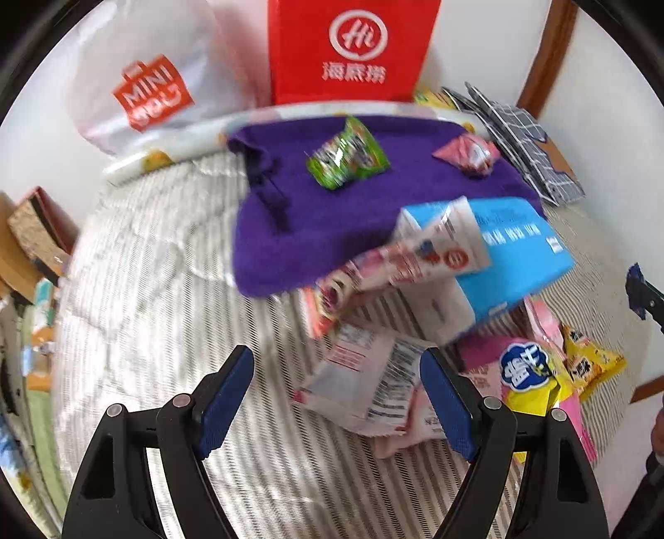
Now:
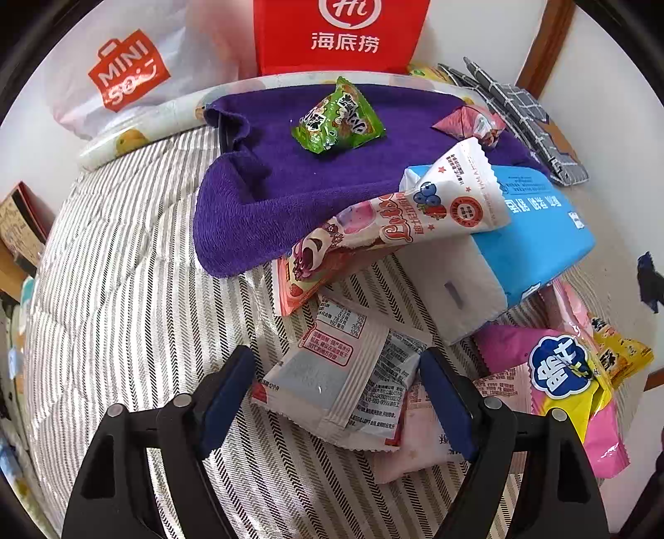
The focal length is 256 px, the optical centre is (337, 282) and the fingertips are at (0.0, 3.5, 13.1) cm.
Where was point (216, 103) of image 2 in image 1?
[238, 134]
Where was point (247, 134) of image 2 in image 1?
[269, 167]
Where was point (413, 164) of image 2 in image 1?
[411, 202]
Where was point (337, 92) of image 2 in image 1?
[347, 130]
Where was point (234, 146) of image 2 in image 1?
[259, 179]
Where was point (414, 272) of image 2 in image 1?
[409, 293]
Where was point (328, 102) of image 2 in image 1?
[338, 140]
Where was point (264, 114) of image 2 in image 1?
[281, 145]
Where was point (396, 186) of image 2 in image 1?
[396, 223]
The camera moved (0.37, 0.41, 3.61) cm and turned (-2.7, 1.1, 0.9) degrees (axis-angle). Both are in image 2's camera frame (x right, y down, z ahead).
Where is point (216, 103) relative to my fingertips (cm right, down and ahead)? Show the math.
Same point in image 1: (238, 134)
Lens distortion: too large to triangulate
Depth ≈ 18.9 cm
Right of the camera ≈ -12.3 cm
Down from the camera ≈ -18.0 cm
From the fingertips = (right, down, depth) - fingertips = (-12.3, -18.0, 18.9) - (0.0, 3.5, 13.1) = (-12.3, -21.5, 5.8) cm
Between the fingers? no
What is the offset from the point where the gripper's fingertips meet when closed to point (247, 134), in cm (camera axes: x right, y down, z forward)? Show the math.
Same point in image 1: (269, 167)
Lens distortion: too large to triangulate
Depth ≈ 18.6 cm
Right of the camera ≈ -7.8 cm
Down from the camera ≈ -13.0 cm
From the fingertips = (right, down, depth) - fingertips = (-7.8, -13.0, 18.6) - (0.0, 3.5, 13.1) = (-7.8, -16.5, 5.5) cm
Between the fingers? no
